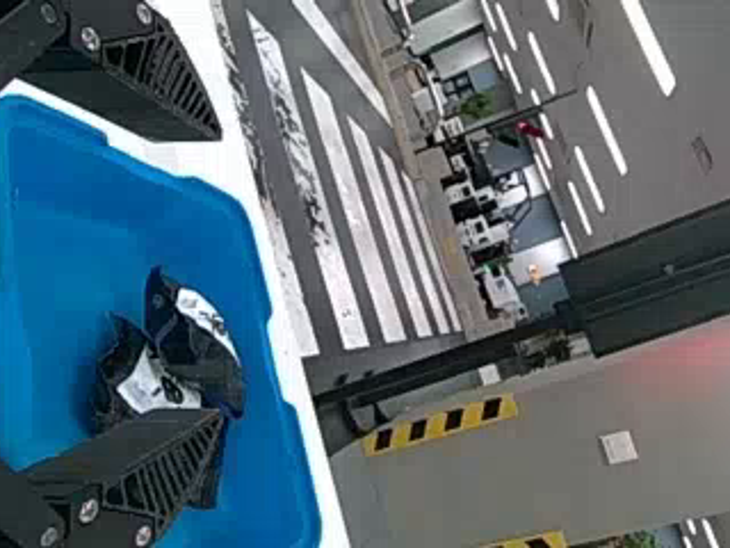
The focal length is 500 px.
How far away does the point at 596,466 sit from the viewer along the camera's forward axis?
213.1 cm

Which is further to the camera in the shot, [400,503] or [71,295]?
[400,503]

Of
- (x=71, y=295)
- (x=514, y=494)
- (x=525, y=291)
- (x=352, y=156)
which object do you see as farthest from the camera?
(x=525, y=291)

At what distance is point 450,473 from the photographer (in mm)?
2351

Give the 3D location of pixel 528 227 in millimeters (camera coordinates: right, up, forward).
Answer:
(2762, 792, 8200)

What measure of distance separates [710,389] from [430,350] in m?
2.675

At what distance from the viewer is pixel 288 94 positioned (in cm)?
339.6

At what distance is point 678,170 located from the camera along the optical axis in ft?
14.398

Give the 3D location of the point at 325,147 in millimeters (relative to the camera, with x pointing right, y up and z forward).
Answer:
(-294, 954, 3752)

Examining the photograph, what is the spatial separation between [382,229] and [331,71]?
170.3 cm

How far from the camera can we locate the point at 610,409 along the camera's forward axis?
213.0 cm

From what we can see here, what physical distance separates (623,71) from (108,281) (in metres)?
5.768

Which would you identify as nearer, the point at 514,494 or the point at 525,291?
the point at 514,494

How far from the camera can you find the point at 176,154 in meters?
0.562

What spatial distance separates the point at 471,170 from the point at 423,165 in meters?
1.395

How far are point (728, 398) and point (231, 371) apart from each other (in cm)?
231.8

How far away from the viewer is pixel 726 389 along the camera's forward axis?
197.7cm

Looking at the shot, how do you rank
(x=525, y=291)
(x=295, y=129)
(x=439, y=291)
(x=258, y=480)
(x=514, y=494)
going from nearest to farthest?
(x=258, y=480)
(x=514, y=494)
(x=295, y=129)
(x=439, y=291)
(x=525, y=291)

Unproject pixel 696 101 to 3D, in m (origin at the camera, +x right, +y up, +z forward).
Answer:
(2.586, 1.346, 3.652)

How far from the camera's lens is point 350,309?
304.7 cm

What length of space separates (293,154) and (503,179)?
593.1cm

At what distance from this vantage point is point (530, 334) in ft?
5.167

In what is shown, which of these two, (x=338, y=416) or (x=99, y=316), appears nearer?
(x=99, y=316)
